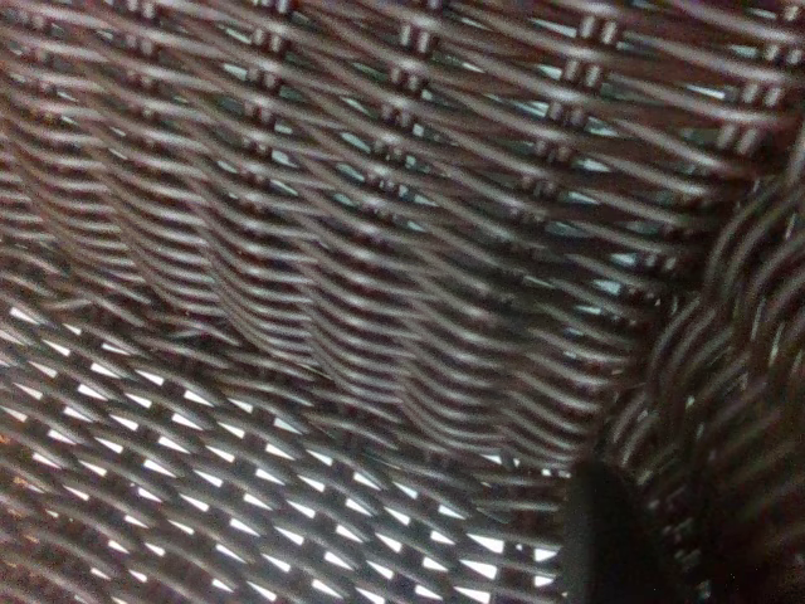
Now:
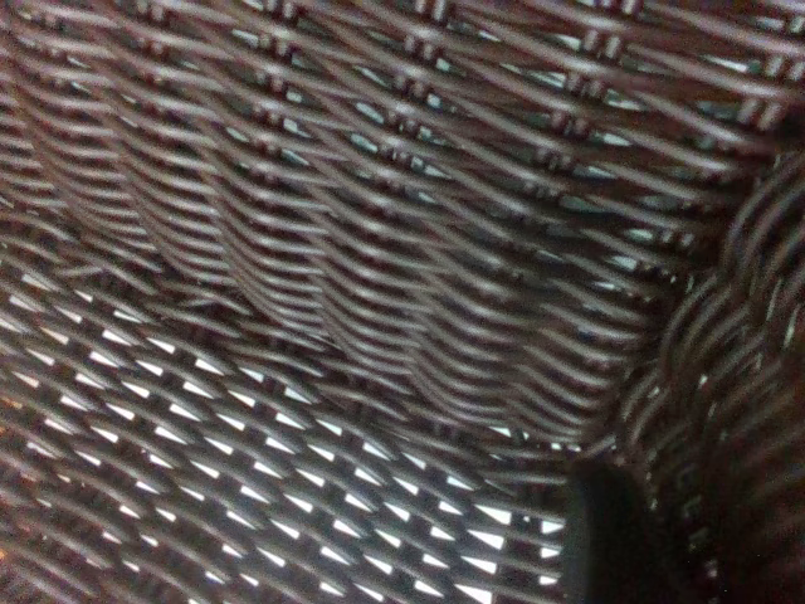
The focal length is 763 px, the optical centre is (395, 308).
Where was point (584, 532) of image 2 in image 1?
on the gripper
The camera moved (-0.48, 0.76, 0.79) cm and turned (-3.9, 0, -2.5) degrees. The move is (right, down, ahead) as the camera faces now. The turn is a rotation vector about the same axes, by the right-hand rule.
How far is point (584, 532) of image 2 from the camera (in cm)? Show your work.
In image 1: it moves with the camera, so can't triangulate
Estimated depth ~ 9.8 cm
